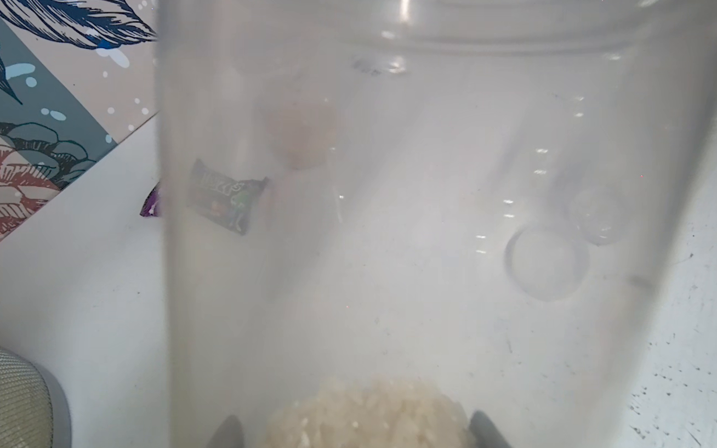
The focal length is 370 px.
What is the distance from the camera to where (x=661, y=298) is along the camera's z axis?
0.827 ft

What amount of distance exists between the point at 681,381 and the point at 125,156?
0.555m

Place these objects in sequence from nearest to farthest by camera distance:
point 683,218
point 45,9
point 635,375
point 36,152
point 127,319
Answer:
point 635,375, point 683,218, point 127,319, point 45,9, point 36,152

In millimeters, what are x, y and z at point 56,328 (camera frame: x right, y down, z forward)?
(-268, 86, 322)

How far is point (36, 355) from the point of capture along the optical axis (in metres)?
0.310

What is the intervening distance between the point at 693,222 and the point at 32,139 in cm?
66.2

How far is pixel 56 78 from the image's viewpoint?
43.1 centimetres

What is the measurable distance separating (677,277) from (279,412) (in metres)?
0.292

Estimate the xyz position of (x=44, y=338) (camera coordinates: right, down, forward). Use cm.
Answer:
(-27.6, 9.4, 31.9)

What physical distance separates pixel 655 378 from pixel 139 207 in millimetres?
459

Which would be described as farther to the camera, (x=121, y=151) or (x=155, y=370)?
(x=121, y=151)

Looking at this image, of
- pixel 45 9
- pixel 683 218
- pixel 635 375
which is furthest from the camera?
pixel 45 9

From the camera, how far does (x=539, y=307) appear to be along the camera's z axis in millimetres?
274

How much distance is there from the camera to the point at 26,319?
334mm

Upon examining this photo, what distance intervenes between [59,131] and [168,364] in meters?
0.347

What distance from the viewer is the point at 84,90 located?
1.497ft

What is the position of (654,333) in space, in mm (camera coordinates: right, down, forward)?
(188, 65, 241)

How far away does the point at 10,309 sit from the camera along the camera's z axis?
1.129 ft

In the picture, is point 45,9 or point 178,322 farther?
point 45,9

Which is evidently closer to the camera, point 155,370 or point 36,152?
point 155,370

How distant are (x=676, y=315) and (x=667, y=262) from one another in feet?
0.132

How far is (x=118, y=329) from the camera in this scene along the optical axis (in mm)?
310

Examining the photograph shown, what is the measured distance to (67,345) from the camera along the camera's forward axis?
0.311 m
